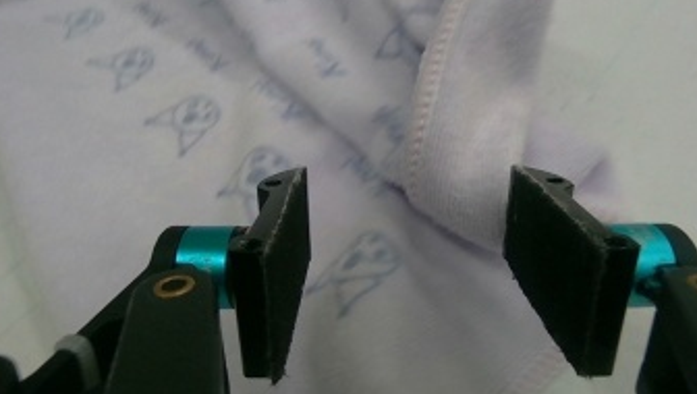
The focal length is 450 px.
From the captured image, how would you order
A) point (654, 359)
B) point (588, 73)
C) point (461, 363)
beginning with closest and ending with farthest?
point (654, 359) < point (461, 363) < point (588, 73)

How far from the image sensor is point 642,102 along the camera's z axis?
154 mm

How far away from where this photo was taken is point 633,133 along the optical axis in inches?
5.79

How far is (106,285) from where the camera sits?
5.21 inches

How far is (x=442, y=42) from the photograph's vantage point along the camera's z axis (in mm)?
104

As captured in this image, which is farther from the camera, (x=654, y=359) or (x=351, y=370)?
(x=351, y=370)

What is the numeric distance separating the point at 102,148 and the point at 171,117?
2.8cm

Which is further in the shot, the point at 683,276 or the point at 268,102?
the point at 268,102

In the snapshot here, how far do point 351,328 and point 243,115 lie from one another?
3.59 inches

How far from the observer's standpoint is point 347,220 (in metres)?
0.130

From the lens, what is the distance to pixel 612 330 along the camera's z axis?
0.226 feet

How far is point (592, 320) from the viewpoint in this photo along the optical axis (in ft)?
0.226

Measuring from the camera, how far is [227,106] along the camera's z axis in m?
0.176

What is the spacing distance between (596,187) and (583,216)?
6.5cm

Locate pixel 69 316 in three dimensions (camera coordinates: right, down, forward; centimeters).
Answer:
(-7.8, 3.3, 12.8)

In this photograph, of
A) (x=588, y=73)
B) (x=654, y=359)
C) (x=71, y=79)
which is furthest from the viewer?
(x=71, y=79)

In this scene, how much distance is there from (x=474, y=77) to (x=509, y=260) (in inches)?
1.78

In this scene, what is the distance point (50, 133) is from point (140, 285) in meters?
0.146

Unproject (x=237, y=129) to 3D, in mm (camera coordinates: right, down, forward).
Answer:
(-41, -25, 168)

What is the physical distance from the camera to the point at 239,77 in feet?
0.603

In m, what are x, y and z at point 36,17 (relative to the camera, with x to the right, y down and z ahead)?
(-0.158, -0.091, 0.229)

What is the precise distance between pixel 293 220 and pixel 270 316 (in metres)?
0.022

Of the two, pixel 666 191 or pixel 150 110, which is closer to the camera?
pixel 666 191
